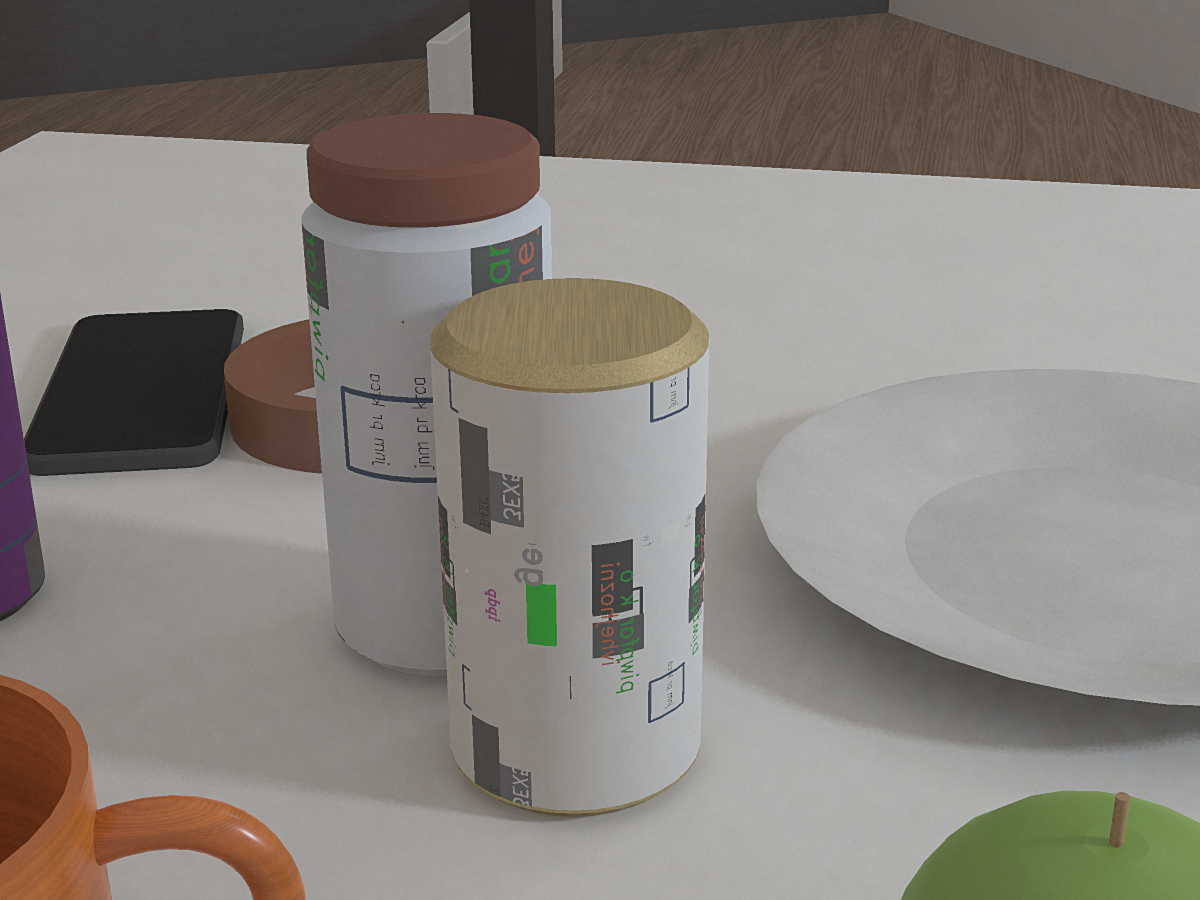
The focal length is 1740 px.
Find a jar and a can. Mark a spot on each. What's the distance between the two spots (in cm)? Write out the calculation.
Jar: at (373, 320), depth: about 44.7 cm
Can: at (572, 540), depth: about 39.9 cm
Offset in the image plane: about 7.5 cm
Depth offset = 44.7 - 39.9 = 4.8 cm
Total distance = sqrt(offset in the image plane^2 + depth offset^2) = sqrt(7.5^2 + 4.8^2) = 8.9 cm
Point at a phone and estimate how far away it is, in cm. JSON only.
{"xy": [136, 394], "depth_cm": 66.2}
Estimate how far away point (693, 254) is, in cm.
83.4
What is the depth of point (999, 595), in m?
0.528
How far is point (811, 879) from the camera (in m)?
0.414
